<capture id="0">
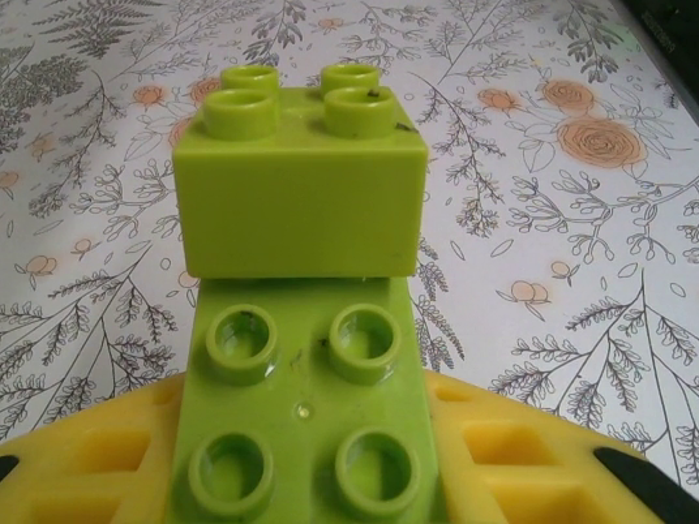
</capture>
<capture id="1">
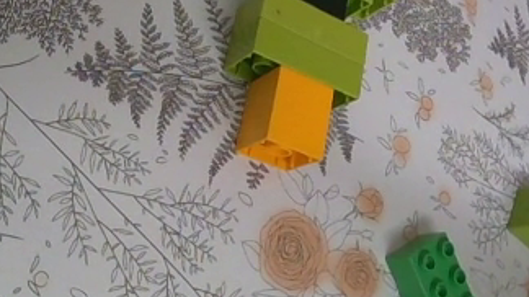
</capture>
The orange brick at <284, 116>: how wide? It measures about 4.3 centimeters.
